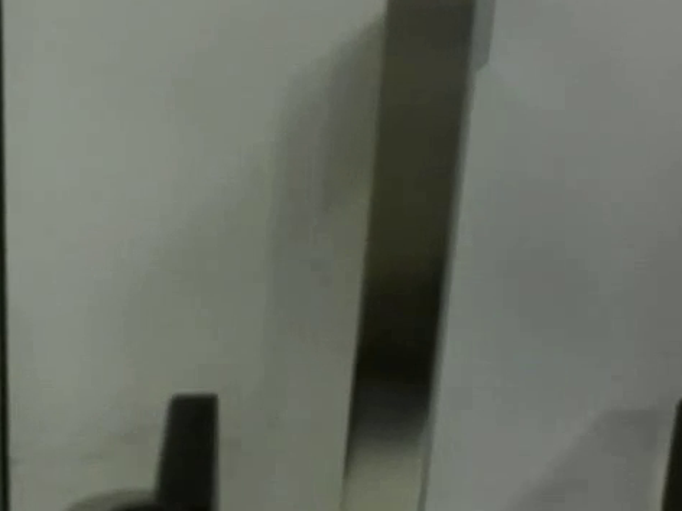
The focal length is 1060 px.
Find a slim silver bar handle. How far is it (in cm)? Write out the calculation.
Location: (437, 20)
Endpoints: (359, 309), (443, 317)
Apparent size = √((443 − 359)² + (317 − 309)²) = 84 px
Physical size ≈ 1.3 cm
Distance from the camera = focal length × physical size / apparent size = 1060 × 1.3 / 84 = 16.4 cm
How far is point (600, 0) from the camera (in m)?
0.171
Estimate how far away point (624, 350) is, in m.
0.184
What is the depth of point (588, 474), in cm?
19.2
